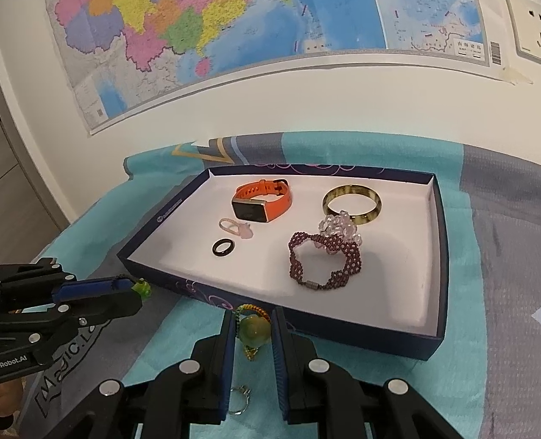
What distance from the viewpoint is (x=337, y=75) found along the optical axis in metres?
0.295

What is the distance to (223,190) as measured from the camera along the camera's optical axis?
1.168 feet

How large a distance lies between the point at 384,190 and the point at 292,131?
17.3cm

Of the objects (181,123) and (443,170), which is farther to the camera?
(181,123)

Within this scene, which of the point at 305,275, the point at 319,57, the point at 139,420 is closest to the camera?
the point at 139,420

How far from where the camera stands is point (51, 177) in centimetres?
101.3

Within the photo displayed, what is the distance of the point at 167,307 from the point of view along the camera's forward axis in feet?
0.690

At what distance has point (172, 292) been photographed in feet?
0.736

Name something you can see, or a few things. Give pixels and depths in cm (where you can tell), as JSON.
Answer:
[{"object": "bedspread", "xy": [504, 299]}, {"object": "tray", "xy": [436, 338], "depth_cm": 10.8}, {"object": "wall map", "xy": [250, 24]}]

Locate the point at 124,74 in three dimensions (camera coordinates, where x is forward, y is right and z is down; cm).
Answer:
(43.2, -30.0, -32.6)

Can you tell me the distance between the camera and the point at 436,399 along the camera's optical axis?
0.335 ft

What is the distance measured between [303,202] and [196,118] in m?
0.281

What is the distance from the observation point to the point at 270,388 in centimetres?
13.7

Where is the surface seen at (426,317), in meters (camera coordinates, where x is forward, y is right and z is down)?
(0.148, 0.110, 0.063)

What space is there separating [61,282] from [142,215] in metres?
0.249

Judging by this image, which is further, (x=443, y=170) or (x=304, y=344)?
(x=443, y=170)

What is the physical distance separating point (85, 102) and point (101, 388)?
78.2 centimetres

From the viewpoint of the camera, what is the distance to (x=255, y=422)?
120mm
